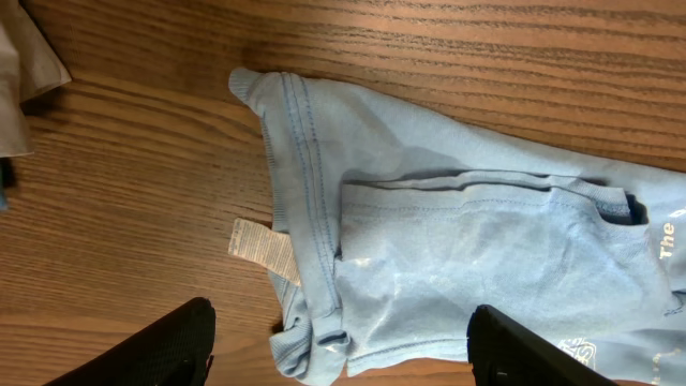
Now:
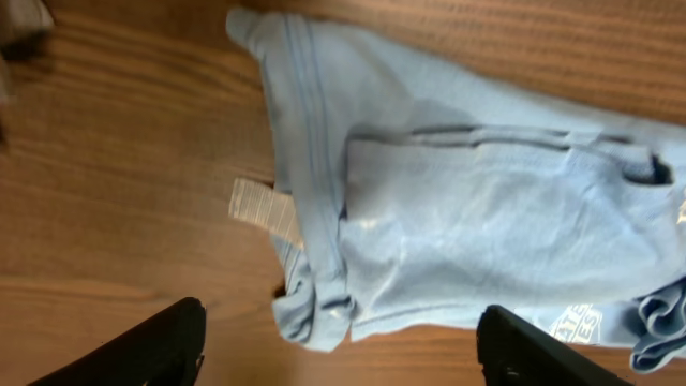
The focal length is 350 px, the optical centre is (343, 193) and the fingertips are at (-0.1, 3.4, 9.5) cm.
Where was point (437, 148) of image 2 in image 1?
[426, 191]
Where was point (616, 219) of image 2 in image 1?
[600, 255]
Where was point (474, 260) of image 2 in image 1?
[466, 294]
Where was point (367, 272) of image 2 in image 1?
[362, 308]
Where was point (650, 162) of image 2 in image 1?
[625, 202]
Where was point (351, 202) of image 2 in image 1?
[346, 242]
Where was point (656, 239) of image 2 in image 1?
[639, 275]
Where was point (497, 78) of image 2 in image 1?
[481, 127]
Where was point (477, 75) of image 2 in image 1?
[462, 124]
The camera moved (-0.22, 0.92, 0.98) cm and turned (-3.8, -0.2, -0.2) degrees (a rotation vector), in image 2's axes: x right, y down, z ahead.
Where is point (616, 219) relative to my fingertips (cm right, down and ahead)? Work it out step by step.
Same point in image 1: (600, 255)
Lens distortion: small
Without the rotation = (600, 255) rotated by (3.8, 0.2, 0.2) degrees = (599, 232)
Disparity in x = 599 - 616 = -17 px
Pixels from centre = 599 - 343 = 256 px
Depth = (focal length * move right - pixels from centre * move ahead) / disparity = (350 * (-0.22) - 256 * 0.98) / (-17) = (-77 - 250.88) / (-17) = -327.88 / (-17) = 19.3 cm
Right of the camera: about 15.3 cm
Down from the camera: about 1.4 cm
From the fingertips = (right, down, depth) - fingertips = (15.3, 1.4, 19.3) - (-0.1, 3.4, 9.5) = (15.4, -2.0, 9.8) cm
Between the fingers? no
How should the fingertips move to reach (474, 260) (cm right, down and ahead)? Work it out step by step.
Same point in image 1: (466, 294)
Lens distortion: small, but the parallax is too slight for a reliable depth
Depth by eye: about 21.8 cm
Right of the camera = (x - centre x) * depth / focal length = (474 - 343) * 21.8 / 350 = 8.2 cm
Down from the camera = (y - centre y) * depth / focal length = (260 - 193) * 21.8 / 350 = 4.2 cm
From the fingertips = (right, down, depth) - fingertips = (8.2, 4.2, 21.8) - (-0.1, 3.4, 9.5) = (8.3, 0.8, 12.3) cm
Between the fingers? no
